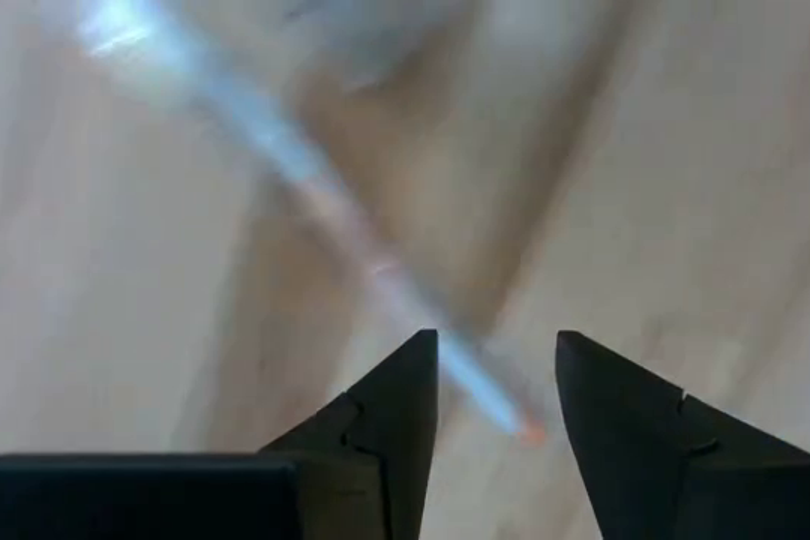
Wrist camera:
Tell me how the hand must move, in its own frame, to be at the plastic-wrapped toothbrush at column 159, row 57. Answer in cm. 9.6 to the left, then 6.7 up, then 5.7 forward
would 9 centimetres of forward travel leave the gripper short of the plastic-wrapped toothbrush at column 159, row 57 Nope
